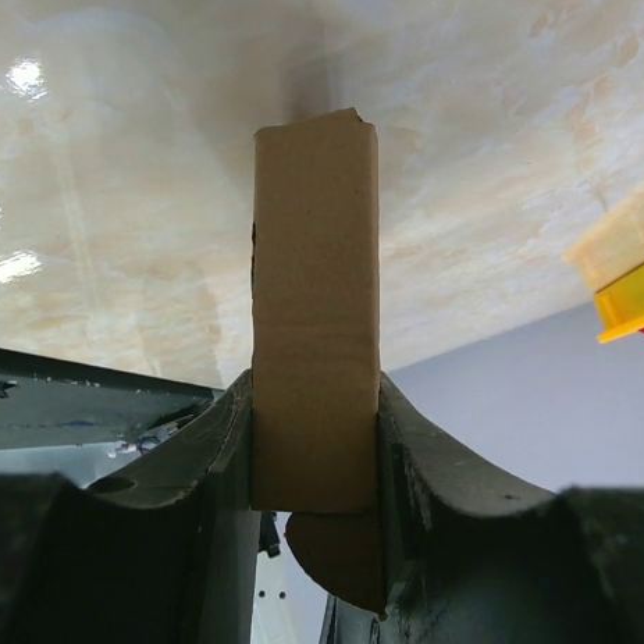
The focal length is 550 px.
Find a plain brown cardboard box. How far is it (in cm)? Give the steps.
Location: (315, 288)
Opposite edges: (315, 512), (317, 118)
Size in pixels = sqrt((317 - 315)^2 + (512 - 118)^2) = 394 px
Real size ≈ 8.3 cm
Distance = focal length * real size / size in pixels = 550 * 8.3 / 394 = 11.6 cm
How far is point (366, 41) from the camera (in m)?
0.121
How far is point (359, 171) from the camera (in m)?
0.115
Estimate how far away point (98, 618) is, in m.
0.051
